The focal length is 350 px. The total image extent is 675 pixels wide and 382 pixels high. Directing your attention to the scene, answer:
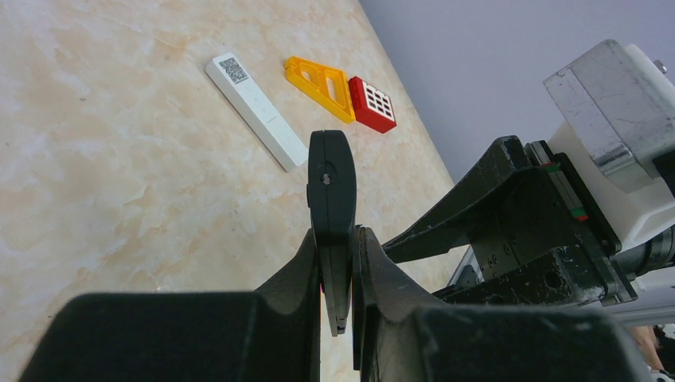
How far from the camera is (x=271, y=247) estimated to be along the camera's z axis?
0.356m

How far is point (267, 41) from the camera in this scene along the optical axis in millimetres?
481

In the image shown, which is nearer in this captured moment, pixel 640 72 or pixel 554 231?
pixel 640 72

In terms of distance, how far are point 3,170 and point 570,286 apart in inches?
12.89

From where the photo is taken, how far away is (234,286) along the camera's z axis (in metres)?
0.311

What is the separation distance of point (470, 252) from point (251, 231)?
1.710 feet

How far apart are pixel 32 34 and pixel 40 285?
19.5cm

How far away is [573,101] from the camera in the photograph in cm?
11.2

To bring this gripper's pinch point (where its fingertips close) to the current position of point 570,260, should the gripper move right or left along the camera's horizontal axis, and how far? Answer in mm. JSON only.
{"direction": "right", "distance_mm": 91}

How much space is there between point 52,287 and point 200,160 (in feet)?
0.507

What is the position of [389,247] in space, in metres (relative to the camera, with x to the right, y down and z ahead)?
(0.029, 0.035, 0.214)

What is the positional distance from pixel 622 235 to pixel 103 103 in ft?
1.174

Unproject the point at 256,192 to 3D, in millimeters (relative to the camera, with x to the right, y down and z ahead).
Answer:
(-93, 2, 370)

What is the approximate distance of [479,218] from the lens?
0.200 metres

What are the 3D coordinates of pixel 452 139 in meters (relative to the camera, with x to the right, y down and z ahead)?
(0.263, -0.124, 0.827)

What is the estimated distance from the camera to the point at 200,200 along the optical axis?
0.318 meters

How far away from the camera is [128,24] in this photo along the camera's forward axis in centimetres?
33.0

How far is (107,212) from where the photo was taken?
258 millimetres

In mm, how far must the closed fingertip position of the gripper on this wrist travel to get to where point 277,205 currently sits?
245

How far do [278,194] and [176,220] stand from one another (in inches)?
4.81

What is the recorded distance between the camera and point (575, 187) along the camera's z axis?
5.99 inches

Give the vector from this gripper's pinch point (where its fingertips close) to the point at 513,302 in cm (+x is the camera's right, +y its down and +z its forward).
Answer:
(7.8, 3.1, 0.7)

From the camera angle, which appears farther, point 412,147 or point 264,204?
point 412,147

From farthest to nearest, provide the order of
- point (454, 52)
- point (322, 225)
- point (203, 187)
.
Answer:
point (454, 52) → point (203, 187) → point (322, 225)

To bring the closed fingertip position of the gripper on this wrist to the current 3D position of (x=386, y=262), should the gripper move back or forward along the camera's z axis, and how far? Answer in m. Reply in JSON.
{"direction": "back", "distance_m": 0.039}

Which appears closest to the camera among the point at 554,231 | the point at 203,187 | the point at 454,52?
the point at 554,231

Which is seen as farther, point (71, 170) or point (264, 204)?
point (264, 204)
